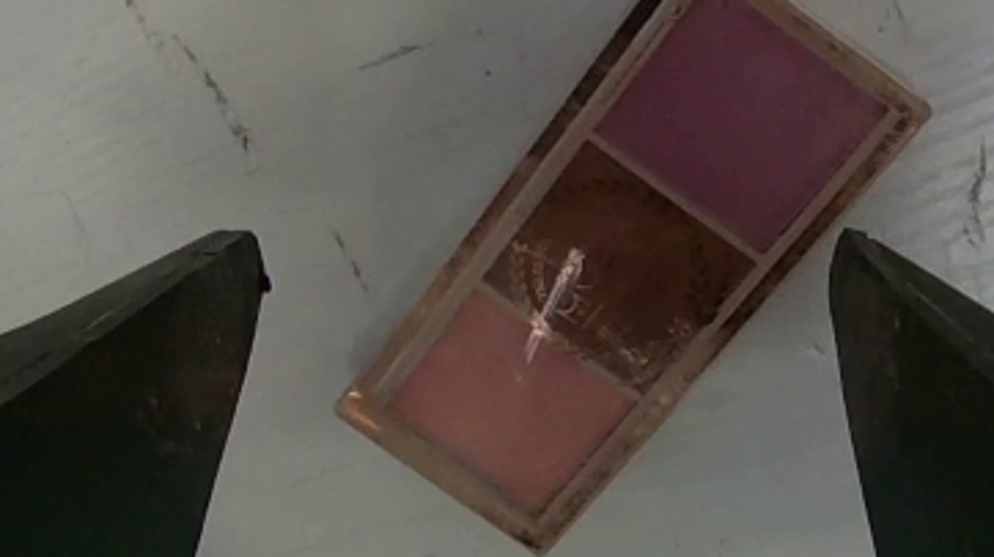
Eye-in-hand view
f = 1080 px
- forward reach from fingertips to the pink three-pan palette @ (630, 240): 2.0 cm
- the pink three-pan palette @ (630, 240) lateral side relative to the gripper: right
